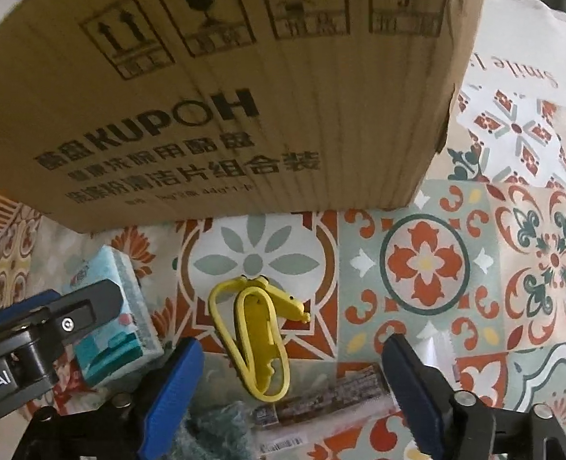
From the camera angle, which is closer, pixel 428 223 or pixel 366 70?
pixel 366 70

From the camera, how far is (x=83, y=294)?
103mm

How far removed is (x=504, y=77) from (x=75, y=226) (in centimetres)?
36.2

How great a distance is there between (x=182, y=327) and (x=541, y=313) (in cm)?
20.8

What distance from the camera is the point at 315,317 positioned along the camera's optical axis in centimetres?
14.2

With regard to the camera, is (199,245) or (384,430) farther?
(199,245)

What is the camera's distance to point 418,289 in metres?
0.137

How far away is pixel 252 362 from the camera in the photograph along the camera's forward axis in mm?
119

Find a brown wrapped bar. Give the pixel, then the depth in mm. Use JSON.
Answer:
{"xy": [326, 399], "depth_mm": 115}

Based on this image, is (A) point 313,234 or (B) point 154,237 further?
(B) point 154,237

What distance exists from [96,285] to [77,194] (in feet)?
0.184

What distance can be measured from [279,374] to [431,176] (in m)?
0.138

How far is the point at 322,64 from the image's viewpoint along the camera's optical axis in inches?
2.66

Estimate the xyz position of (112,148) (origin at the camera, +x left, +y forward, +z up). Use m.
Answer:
(0.066, 0.099, 0.033)

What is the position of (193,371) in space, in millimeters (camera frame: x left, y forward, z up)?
(34, 98, -52)

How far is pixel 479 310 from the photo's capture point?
4.92 inches

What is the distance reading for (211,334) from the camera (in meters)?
0.150

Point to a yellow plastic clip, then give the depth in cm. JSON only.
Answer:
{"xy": [256, 334], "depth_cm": 12.6}

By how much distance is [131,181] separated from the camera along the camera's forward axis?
124 millimetres

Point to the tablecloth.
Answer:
(552, 267)
